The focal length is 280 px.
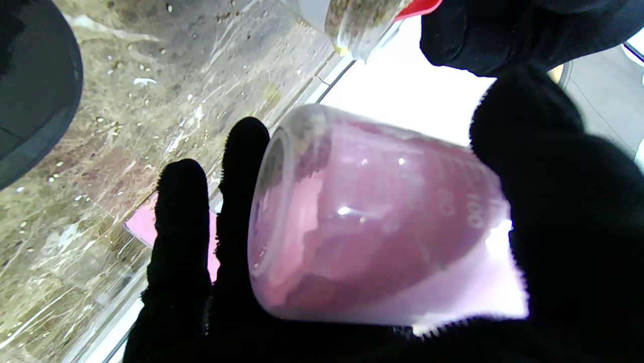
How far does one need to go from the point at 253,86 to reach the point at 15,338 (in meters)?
0.278

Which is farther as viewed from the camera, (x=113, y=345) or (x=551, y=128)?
(x=113, y=345)

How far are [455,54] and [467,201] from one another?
11.0cm

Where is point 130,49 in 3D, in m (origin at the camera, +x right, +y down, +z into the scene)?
(-0.083, -0.059, 0.124)

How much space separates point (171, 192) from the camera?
0.119m

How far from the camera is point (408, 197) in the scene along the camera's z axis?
0.074 metres

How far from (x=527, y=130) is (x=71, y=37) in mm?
131

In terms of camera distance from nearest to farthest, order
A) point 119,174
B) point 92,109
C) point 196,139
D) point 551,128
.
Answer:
point 551,128 → point 92,109 → point 119,174 → point 196,139

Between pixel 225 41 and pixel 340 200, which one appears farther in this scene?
pixel 225 41

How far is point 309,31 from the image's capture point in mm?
318

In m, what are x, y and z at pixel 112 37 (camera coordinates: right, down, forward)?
(-0.083, -0.059, 0.113)

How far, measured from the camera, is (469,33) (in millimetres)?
146

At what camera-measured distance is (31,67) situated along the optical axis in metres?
0.080

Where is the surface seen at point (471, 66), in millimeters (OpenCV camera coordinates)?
(92, -66, 158)

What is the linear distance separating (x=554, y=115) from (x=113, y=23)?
15.1 cm

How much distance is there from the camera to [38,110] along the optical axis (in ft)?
0.298

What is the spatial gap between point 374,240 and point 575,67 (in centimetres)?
104.8

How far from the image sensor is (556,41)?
14.7cm

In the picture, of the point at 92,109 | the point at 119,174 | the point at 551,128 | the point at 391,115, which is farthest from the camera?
the point at 391,115

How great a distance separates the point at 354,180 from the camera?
70mm

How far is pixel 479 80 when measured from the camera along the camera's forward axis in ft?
2.089

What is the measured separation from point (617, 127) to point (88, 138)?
42.94 inches

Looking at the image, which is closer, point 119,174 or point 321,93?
point 119,174
